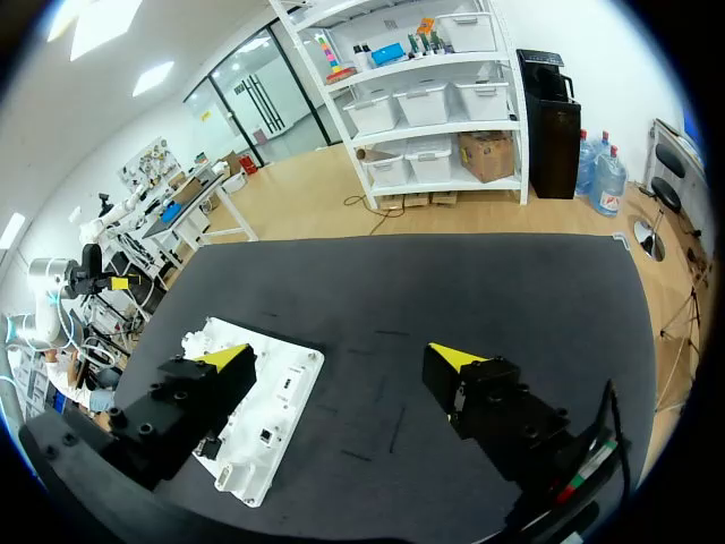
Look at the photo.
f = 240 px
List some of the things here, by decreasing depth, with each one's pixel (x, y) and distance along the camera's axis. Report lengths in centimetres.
- cardboard box: [232, 159]; 323.2 cm
- cardboard box: [391, 202]; 168.8 cm
- cardboard box: [415, 200]; 157.5 cm
- cardboard box: [194, 187]; 152.1 cm
- white plastic bin: [395, 171]; 150.0 cm
- cardboard box: [440, 197]; 147.7 cm
- white metal shelf: [461, 179]; 135.6 cm
- white plastic bin: [429, 158]; 131.9 cm
- white plastic bin: [377, 111]; 120.1 cm
- cardboard box: [488, 156]; 111.9 cm
- white metal shelf: [458, 121]; 105.2 cm
- white plastic bin: [425, 102]; 102.5 cm
- white plastic bin: [483, 99]; 86.8 cm
- white plastic panel: [256, 436]; 24.1 cm

